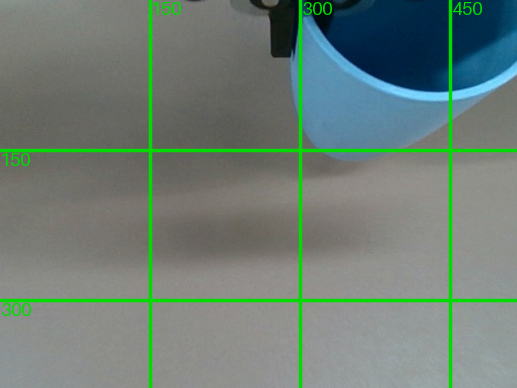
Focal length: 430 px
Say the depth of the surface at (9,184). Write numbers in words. Thirty-one centimetres.
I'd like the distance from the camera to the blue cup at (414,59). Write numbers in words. Twenty centimetres.
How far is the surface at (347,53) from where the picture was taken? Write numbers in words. Twenty-three centimetres.
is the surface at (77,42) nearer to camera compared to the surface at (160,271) No.
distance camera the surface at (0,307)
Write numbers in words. Twenty-eight centimetres.
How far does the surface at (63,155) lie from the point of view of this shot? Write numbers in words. Thirty-one centimetres.
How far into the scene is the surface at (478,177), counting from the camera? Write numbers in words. Twenty-seven centimetres.
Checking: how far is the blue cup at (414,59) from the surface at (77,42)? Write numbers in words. Twenty-seven centimetres.
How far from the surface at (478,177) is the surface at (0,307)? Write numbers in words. Thirty-two centimetres.
